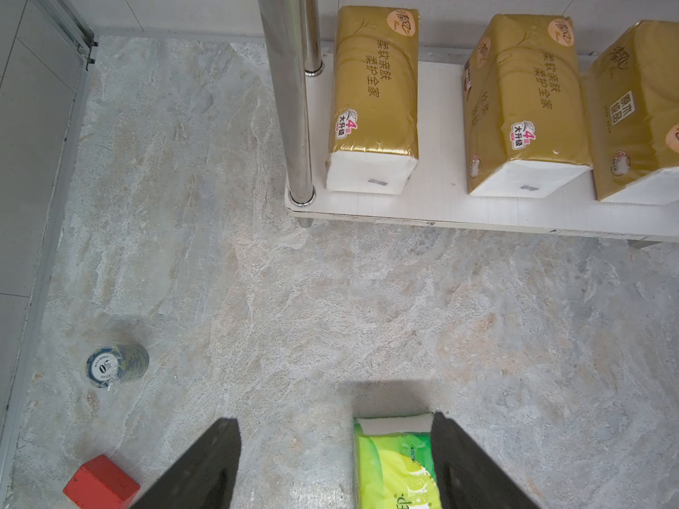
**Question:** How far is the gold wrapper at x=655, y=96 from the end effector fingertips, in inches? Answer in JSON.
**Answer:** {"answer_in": 15.6}

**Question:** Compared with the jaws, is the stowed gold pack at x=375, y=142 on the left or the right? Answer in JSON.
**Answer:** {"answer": "right"}

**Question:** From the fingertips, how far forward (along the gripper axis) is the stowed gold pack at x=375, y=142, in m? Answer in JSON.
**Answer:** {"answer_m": 0.203}

